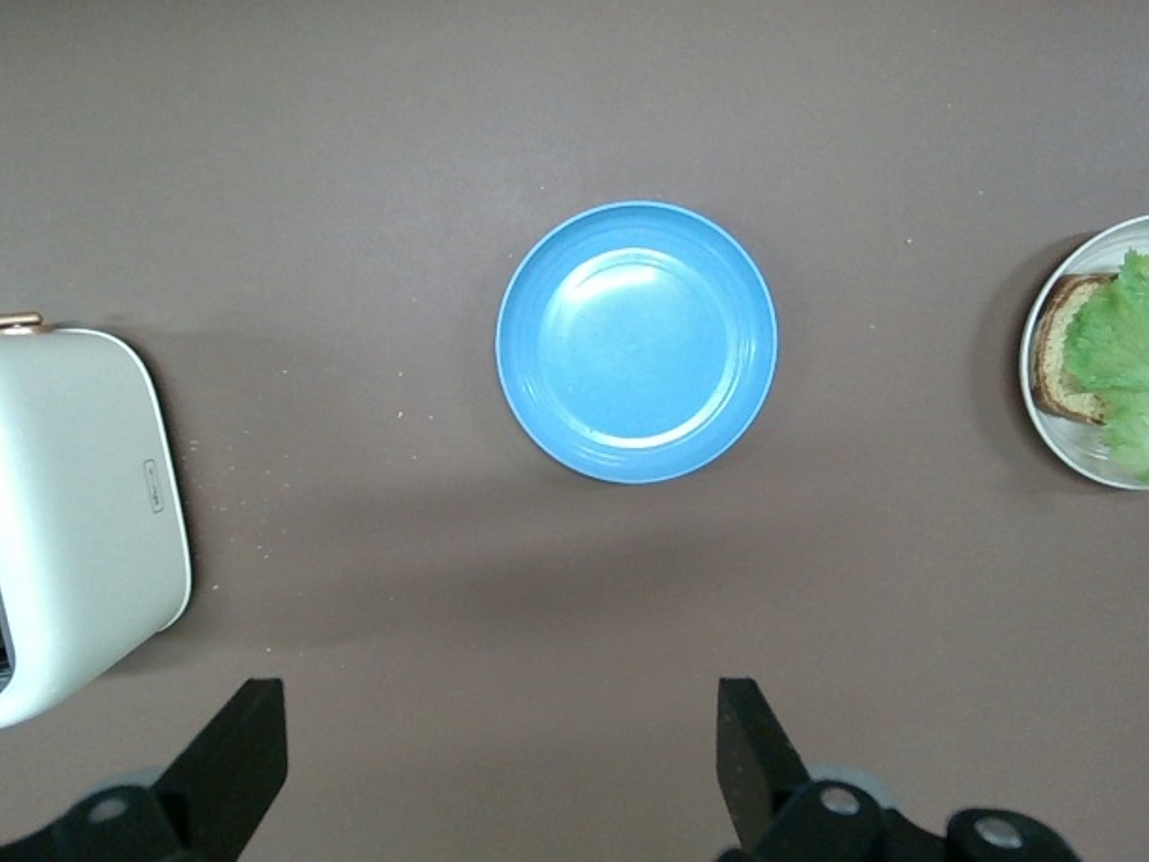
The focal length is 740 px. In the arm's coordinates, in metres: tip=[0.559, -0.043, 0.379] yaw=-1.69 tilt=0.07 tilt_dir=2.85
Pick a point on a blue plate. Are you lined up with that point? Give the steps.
Blue plate: pixel (639, 337)
Where the gripper would land: (542, 422)
Offset right in the picture ≈ 0.071 m
Offset up in the picture ≈ 0.060 m
Picture right, in the arm's axes = (cos(yaw), sin(yaw)) = (cos(-1.69), sin(-1.69)) = (-0.119, -0.993)
Picture up, in the arm's axes = (-sin(yaw), cos(yaw)) = (0.993, -0.119)
Move = offset right × picture right + offset up × picture up = 0.071 × (-0.119, -0.993) + 0.060 × (0.993, -0.119) = (0.051, -0.078) m
Goal = tip + move = (0.559, -0.043) + (0.051, -0.078) = (0.610, -0.121) m
Length of the move = √(0.051² + (-0.078)²) = 0.093 m
Lined up (within 0.02 m)? 0.093 ≥ 0.02, so no
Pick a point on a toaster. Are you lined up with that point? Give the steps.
Toaster: pixel (63, 535)
Where the gripper would land: (542, 422)
Offset right in the picture ≈ -0.271 m
Offset up in the picture ≈ -0.040 m
Picture right, in the arm's axes = (cos(yaw), sin(yaw)) = (cos(-1.69), sin(-1.69)) = (-0.119, -0.993)
Picture up, in the arm's axes = (-sin(yaw), cos(yaw)) = (0.993, -0.119)
Move = offset right × picture right + offset up × picture up = -0.271 × (-0.119, -0.993) + (-0.040) × (0.993, -0.119) = (-0.007, 0.274) m
Goal = tip + move = (0.559, -0.043) + (-0.007, 0.274) = (0.552, 0.231) m
Length of the move = √((-0.007)² + 0.274²) = 0.274 m
Lined up (within 0.02 m)? 0.274 ≥ 0.02, so no
